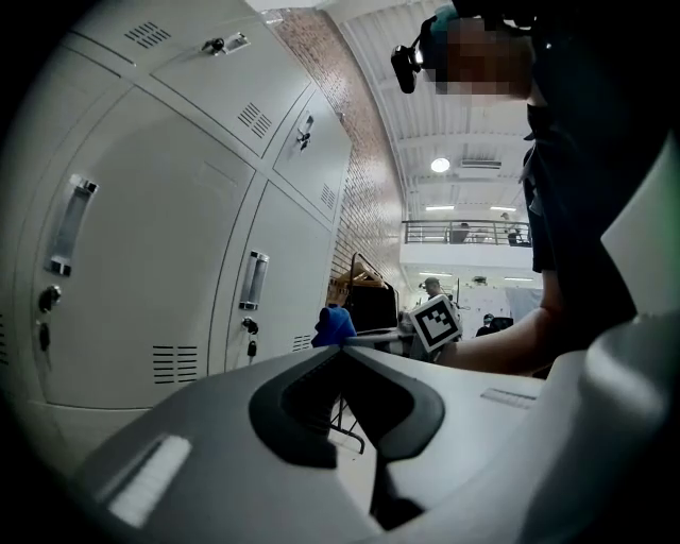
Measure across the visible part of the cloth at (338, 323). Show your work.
Real size ≈ 6.6 cm
Opposite edges: (315, 327), (352, 322)
Apparent size = √((352 - 315)² + (327 - 322)²) = 37 px
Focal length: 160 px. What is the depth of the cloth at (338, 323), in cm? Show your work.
Depth = focal length · real size / apparent size = 160 · 6.6 / 37 = 28.5 cm
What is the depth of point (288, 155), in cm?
32.3
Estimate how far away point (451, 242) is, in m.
4.82
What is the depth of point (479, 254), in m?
4.16
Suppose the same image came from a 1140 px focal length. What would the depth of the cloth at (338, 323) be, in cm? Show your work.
Depth = focal length · real size / apparent size = 1140 · 6.6 / 37 = 203.4 cm
